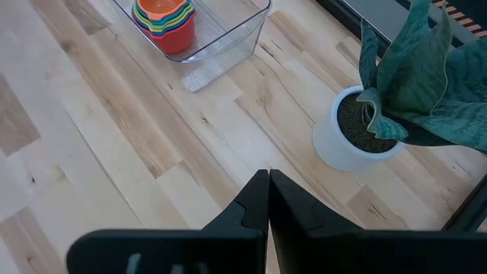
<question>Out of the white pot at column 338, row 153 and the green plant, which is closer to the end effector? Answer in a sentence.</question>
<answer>Between the white pot and the green plant, the end effector is closest to the green plant.</answer>
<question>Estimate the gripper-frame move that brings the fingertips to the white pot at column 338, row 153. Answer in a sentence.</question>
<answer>The TCP reaches the white pot at column 338, row 153 after a tool-frame translation of 10.3 cm to the right, 6.9 cm down and 18.5 cm forward.</answer>
